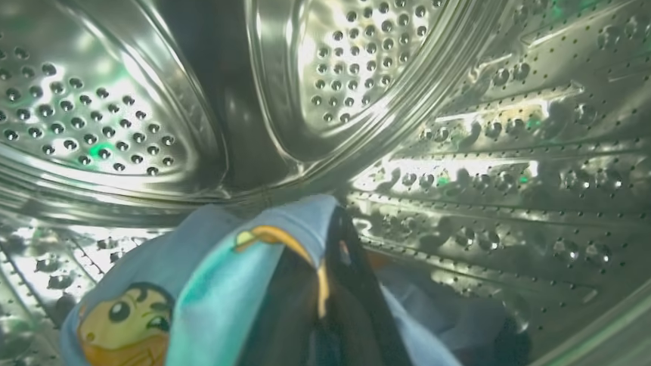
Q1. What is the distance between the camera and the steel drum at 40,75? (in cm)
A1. 27.2 cm

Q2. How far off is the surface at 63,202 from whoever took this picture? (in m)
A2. 0.319 m

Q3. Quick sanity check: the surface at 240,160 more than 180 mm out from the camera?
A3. Yes

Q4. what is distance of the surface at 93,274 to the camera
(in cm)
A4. 28.9 cm

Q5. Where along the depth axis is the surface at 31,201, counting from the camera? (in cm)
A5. 30.6 cm

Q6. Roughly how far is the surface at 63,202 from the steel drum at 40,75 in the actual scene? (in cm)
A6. 10.9 cm

